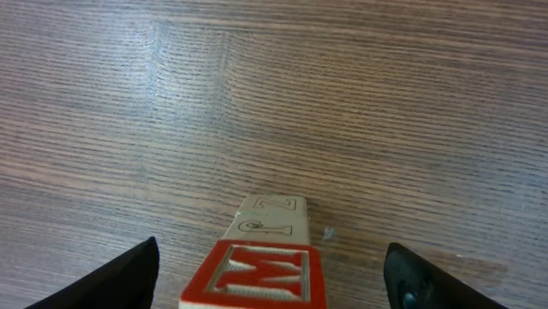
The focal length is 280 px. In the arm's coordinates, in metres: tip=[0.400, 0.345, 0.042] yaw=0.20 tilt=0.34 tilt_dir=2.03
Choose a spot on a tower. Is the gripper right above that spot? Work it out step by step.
Tower: at (267, 225)
Where the gripper would land: (280, 210)
Gap right in the image: about -0.001 m
Gap up in the image: about 0.008 m, after correcting for the viewing angle (in raw pixels, the point is below the landing spot)
Image right, in the arm's axes = (cos(yaw), sin(yaw)) = (cos(0.20), sin(0.20)) = (0.980, 0.199)
Image up, in the arm's axes = (-sin(yaw), cos(yaw)) = (-0.199, 0.980)
Move = gap right * image right + gap up * image up = -0.001 * (0.980, 0.199) + 0.008 * (-0.199, 0.980) = (-0.003, 0.008) m
Goal = tip + move = (0.400, 0.345) + (-0.003, 0.008) = (0.397, 0.353) m
Distance to move = sqrt((-0.003)^2 + 0.008^2) = 0.009 m
Lined up (within 0.02 m)? 0.009 < 0.02, so yes
